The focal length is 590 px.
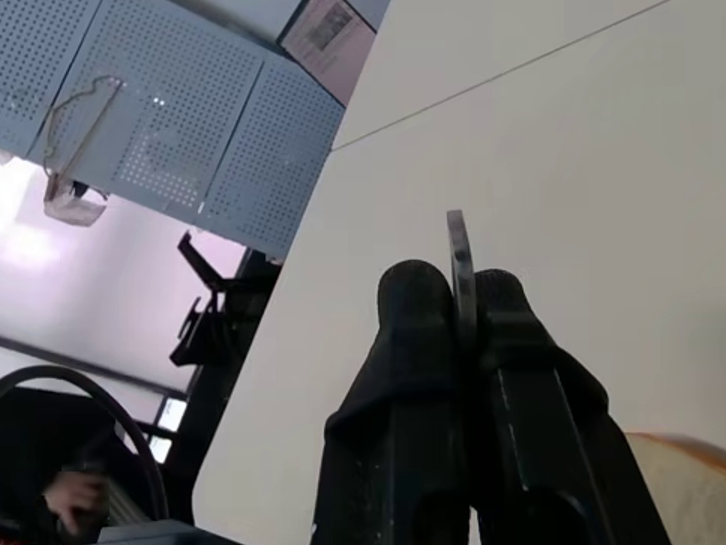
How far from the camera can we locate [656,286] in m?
0.163

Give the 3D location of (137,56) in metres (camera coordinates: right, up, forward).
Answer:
(-0.517, 0.498, 1.352)

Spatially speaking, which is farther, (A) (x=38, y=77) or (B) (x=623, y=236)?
(A) (x=38, y=77)

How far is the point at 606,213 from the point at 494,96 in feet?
0.464

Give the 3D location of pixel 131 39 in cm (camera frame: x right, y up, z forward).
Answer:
(-52.9, 53.3, 134.5)

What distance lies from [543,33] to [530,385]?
10.52 inches

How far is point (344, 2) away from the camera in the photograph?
87.1cm

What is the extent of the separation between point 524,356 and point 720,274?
105 millimetres

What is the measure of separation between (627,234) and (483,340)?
0.413ft

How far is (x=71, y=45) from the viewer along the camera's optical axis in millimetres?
1304

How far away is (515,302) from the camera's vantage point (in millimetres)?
85

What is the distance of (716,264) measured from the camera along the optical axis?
0.484ft

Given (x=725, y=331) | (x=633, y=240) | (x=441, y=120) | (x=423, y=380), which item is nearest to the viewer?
(x=423, y=380)

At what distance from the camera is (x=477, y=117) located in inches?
12.64

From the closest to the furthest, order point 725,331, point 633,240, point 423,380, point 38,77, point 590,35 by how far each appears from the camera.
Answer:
point 423,380, point 725,331, point 633,240, point 590,35, point 38,77

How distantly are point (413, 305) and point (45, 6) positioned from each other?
1501 mm

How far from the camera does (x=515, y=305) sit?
83mm

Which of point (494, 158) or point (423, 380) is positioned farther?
point (494, 158)

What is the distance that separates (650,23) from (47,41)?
4.598ft

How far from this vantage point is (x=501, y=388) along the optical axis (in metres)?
0.067

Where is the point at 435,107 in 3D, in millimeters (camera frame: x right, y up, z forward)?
(49, 111, 389)

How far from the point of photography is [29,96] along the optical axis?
1294 mm

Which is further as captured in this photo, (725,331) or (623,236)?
(623,236)
